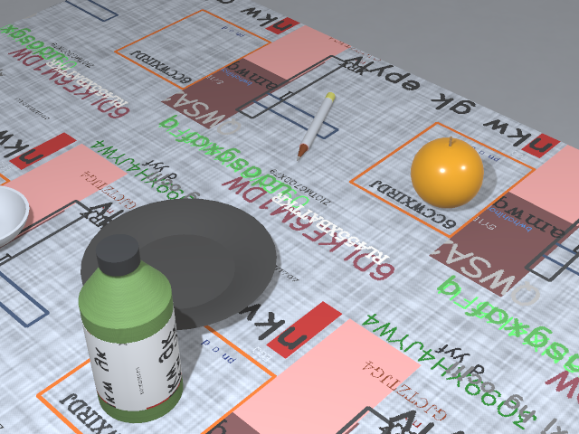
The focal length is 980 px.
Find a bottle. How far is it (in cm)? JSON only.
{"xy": [130, 334], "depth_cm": 69.7}
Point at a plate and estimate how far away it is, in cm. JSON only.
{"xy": [197, 255], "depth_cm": 90.1}
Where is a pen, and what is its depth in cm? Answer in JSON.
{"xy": [316, 124], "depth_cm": 105.0}
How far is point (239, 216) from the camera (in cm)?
92.5
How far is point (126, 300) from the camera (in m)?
0.69
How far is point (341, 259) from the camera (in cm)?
90.0
